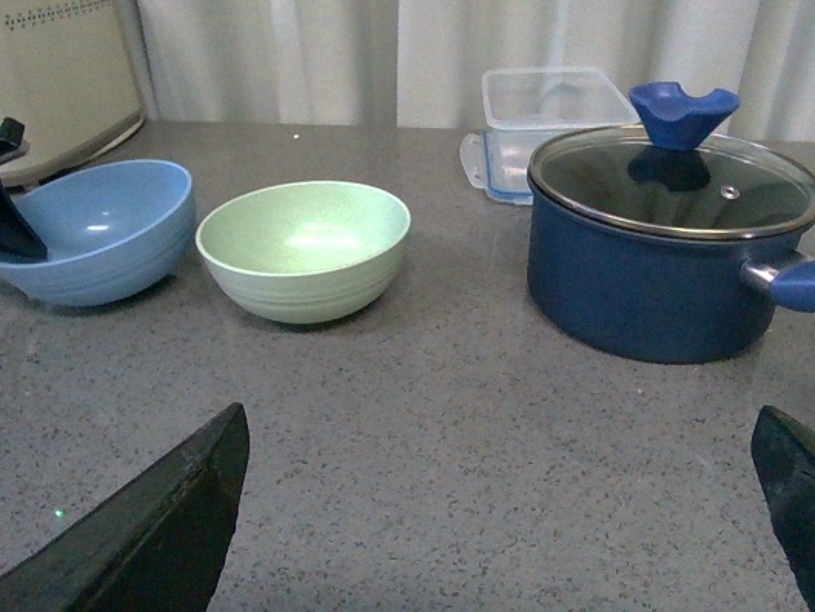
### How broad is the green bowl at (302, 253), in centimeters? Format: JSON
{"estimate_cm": 12.1}

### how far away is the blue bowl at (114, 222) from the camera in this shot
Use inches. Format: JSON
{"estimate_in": 18.1}

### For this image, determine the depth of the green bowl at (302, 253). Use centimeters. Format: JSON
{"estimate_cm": 43.7}

